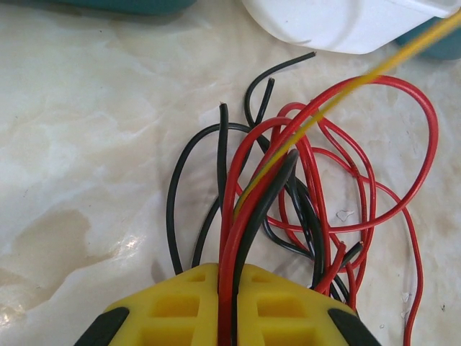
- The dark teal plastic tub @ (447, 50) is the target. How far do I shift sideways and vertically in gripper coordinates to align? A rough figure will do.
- right by 21 centimeters, up by 6 centimeters
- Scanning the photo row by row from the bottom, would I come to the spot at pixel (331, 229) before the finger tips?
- no
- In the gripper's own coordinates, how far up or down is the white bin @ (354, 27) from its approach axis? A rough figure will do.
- up by 8 centimeters
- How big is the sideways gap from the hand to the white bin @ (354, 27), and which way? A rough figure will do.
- right by 8 centimeters
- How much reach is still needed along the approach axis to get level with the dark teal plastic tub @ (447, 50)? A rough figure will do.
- 22 centimeters
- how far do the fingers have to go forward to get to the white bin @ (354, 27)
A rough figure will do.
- 13 centimeters
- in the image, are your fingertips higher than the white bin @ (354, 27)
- no
